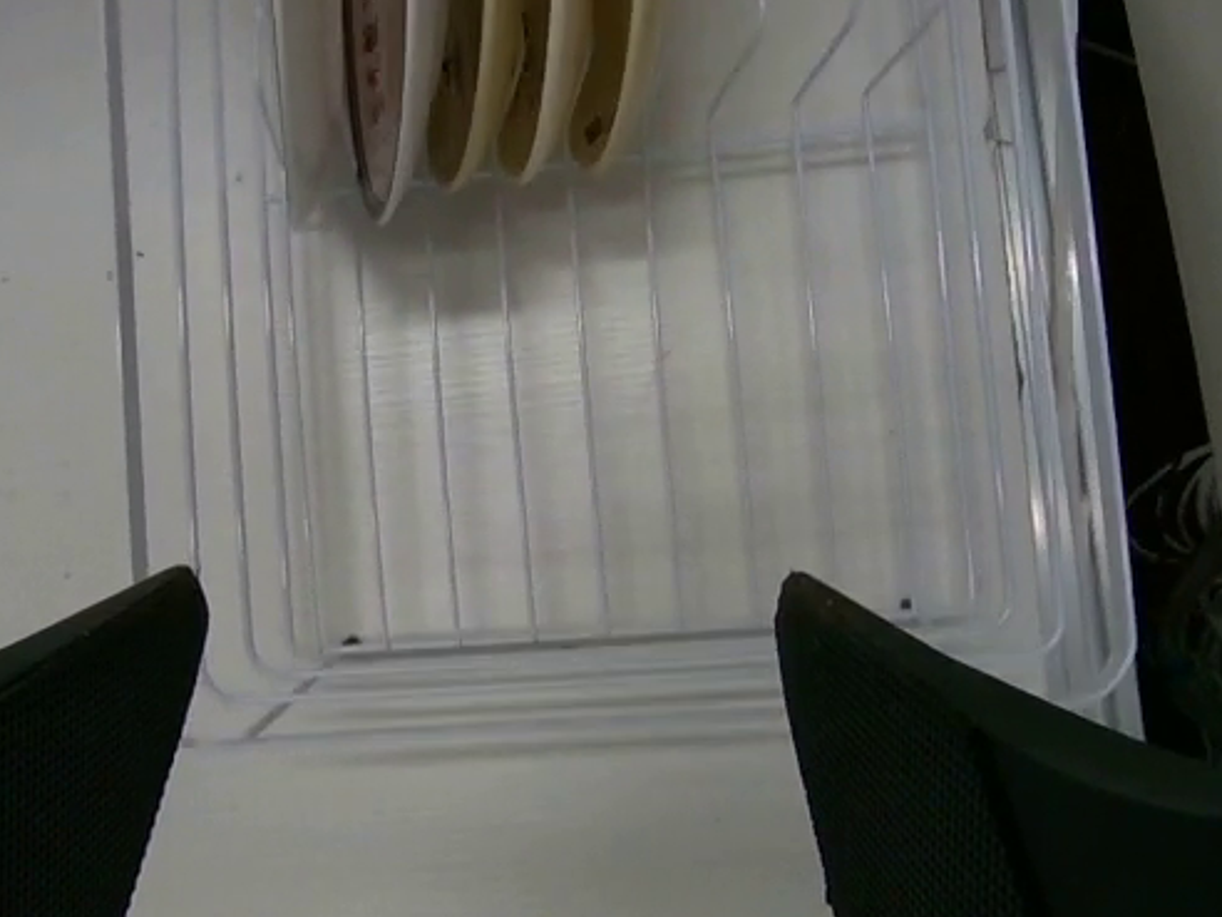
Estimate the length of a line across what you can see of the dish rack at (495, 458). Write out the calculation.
Physical span ≈ 42.0 cm
Edge pixels: (121, 315), (1096, 278)
Span in pixels = √((1096 − 121)² + (315 − 278)²) = 976 px
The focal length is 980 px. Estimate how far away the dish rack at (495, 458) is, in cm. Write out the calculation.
Distance = focal length × physical span ÷ span in pixels = 980 × 42.0 ÷ 976 = 42.2 cm
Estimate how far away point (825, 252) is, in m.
0.404
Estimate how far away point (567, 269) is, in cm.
41.8
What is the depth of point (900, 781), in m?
0.101
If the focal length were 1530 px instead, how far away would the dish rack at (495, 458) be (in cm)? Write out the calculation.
Distance = focal length × physical span ÷ span in pixels = 1530 × 42.0 ÷ 976 = 65.8 cm
